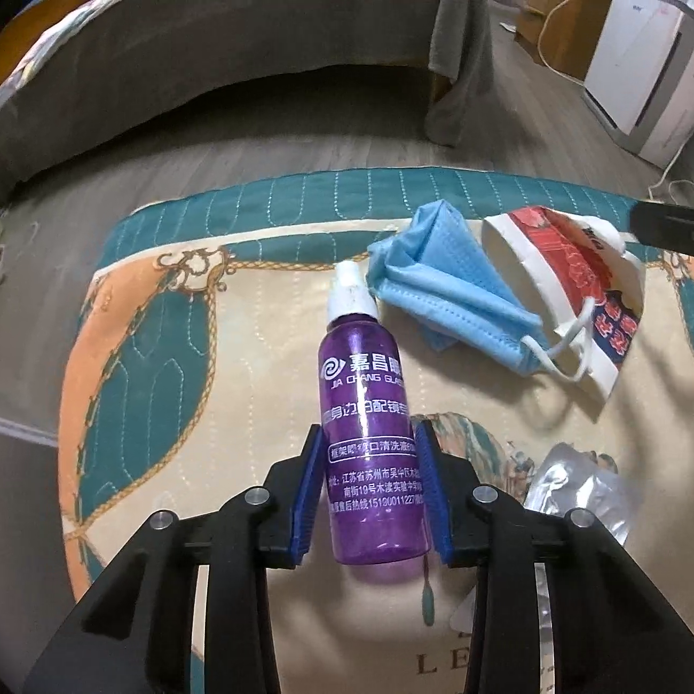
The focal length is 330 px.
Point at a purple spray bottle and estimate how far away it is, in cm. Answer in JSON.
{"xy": [372, 443], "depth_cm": 9.9}
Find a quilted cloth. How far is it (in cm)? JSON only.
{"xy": [158, 342], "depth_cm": 14.7}
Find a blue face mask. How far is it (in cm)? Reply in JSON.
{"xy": [452, 305], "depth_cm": 12.8}
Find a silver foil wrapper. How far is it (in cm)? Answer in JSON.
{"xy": [580, 486], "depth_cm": 11.7}
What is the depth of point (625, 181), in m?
0.559
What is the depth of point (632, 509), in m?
0.115
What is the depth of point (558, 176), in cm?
53.4
